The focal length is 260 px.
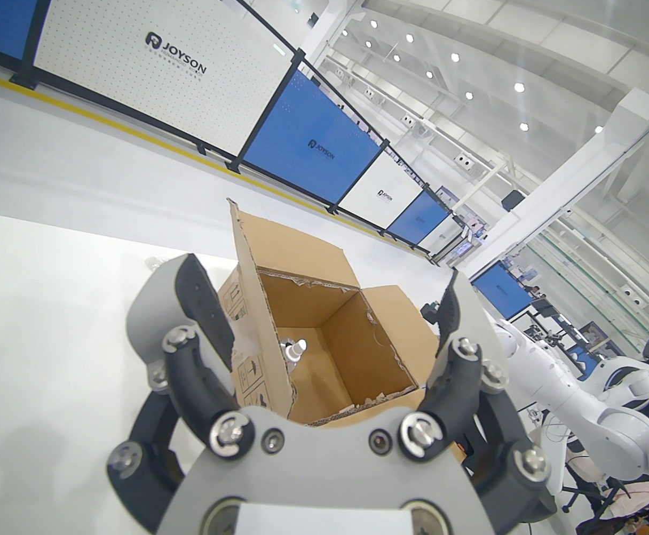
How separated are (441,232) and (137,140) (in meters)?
5.298

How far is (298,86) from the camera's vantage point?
2180 mm

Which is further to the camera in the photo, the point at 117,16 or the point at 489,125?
the point at 489,125

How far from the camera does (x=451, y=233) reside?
216.25 inches

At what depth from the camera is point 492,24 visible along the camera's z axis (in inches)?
165.92

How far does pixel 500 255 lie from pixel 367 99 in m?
4.827

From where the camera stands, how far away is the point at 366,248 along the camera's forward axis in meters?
3.563

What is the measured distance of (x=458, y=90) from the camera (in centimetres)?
571.7

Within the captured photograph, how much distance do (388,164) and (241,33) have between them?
217.0 centimetres

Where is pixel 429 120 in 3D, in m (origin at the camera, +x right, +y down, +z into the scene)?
(2.672, -3.731, 6.262)

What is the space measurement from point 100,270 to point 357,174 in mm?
3186

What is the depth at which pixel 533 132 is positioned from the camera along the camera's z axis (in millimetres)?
5424

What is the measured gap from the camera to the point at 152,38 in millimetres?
1549

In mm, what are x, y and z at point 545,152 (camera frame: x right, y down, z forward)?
(4975, -2583, 5344)

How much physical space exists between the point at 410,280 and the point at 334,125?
246.5 cm

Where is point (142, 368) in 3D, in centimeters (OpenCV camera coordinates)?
(-25.5, 14.2, 35.0)

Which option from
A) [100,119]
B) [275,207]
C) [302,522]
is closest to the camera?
[302,522]

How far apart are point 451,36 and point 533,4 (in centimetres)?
163.9

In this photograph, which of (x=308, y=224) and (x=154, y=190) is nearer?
(x=154, y=190)

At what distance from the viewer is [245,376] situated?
12.14 inches

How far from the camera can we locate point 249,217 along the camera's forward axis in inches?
17.97

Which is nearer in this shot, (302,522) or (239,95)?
(302,522)

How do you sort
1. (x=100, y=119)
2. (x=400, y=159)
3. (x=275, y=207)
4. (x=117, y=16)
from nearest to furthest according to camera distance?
(x=117, y=16), (x=100, y=119), (x=275, y=207), (x=400, y=159)
